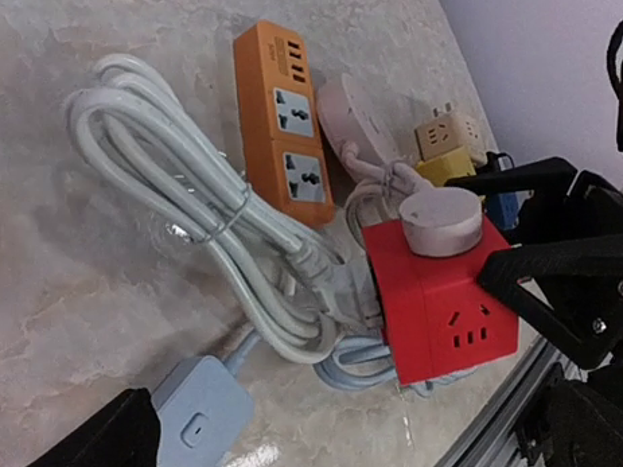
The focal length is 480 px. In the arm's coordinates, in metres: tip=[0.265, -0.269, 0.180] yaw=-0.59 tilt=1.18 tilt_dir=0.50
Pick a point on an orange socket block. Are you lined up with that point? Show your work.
Orange socket block: at (285, 166)
Spot straight below the gripper: (93, 401)
Gap right in the picture ≈ 0.092 m
Gap up in the picture ≈ 0.159 m
Picture right, in the arm's axes = (cos(yaw), sin(yaw)) = (cos(-0.59), sin(-0.59)) = (0.831, -0.556)
Picture up, in the arm's axes = (-sin(yaw), cos(yaw)) = (0.556, 0.831)
Move = gap right × picture right + gap up × picture up = 0.092 × (0.831, -0.556) + 0.159 × (0.556, 0.831) = (0.165, 0.081) m
Target = tip + move = (0.265, -0.269) + (0.165, 0.081) = (0.430, -0.188) m
Distance to move = √(0.165² + 0.081²) = 0.184 m
Lined up (within 0.02 m)? 0.184 ≥ 0.02, so no
